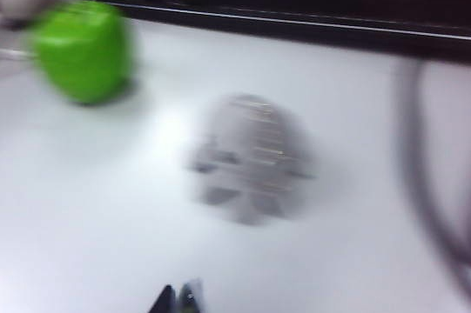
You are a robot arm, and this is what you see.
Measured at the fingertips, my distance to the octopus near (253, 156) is 5 in.
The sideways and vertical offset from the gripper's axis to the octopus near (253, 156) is 1 in to the right and 2 in down.
